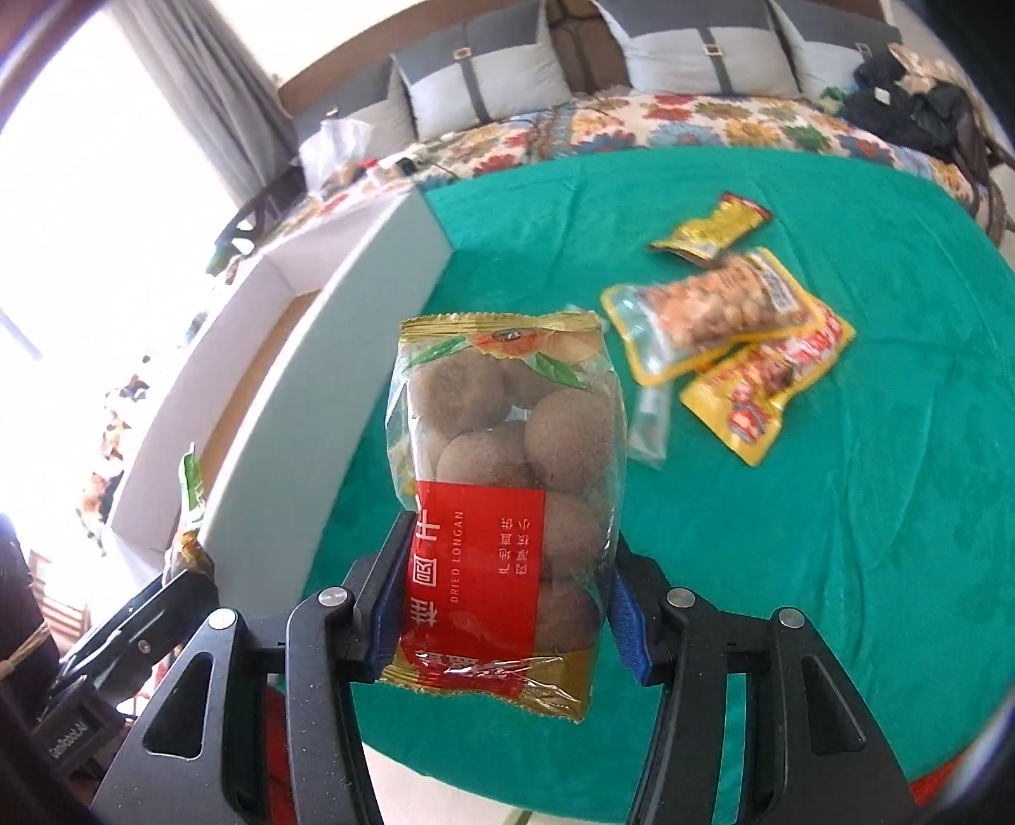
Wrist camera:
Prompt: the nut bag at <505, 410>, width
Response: 5.2 centimetres

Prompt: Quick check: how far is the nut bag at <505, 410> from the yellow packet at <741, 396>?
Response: 18.1 centimetres

